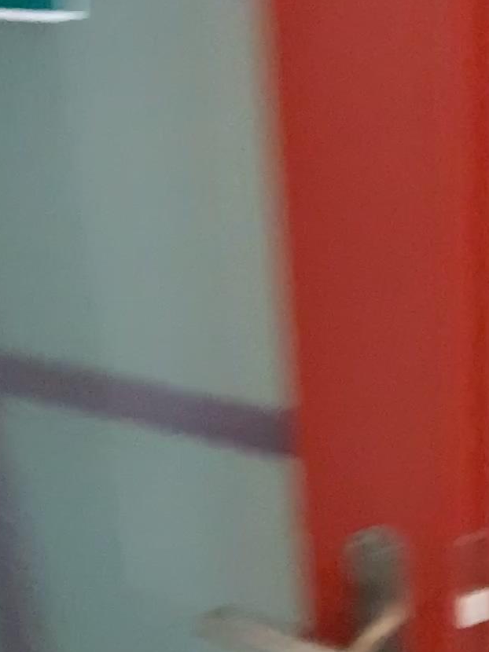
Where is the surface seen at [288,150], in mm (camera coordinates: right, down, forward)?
(28, -110, 795)

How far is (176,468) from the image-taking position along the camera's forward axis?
1126 millimetres

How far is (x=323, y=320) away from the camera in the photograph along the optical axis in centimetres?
81

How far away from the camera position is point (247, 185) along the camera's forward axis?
1243mm

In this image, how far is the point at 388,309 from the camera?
0.79 meters

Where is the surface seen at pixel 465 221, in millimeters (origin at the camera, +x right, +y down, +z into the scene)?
(131, -62, 753)

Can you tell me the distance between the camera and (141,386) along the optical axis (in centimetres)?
101

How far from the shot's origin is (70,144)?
1.41m

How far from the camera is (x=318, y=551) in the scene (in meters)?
0.88

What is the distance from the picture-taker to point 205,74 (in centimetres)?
124

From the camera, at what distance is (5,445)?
3.87 ft
